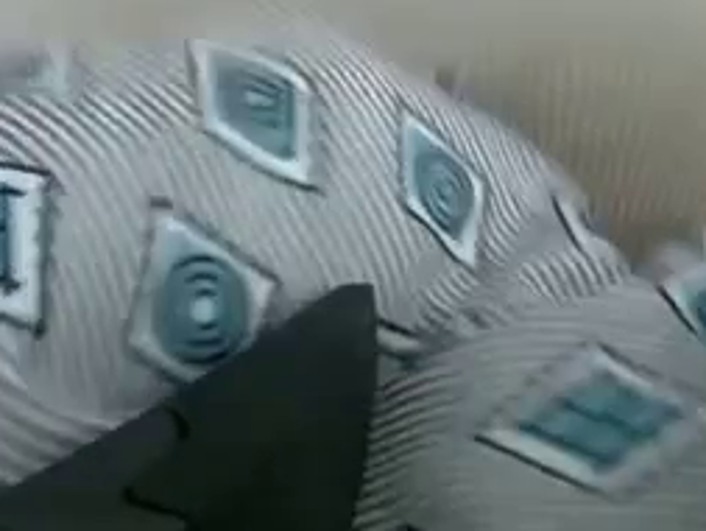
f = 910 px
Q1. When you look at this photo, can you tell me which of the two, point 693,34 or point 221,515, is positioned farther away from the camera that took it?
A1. Of the pair point 693,34 and point 221,515, the one farther out is point 693,34.

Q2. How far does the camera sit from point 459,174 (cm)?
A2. Seen from the camera, point 459,174 lies at a depth of 12.5 cm.

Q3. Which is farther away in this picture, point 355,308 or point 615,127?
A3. Given point 355,308 and point 615,127, the farther one from the lens is point 615,127.

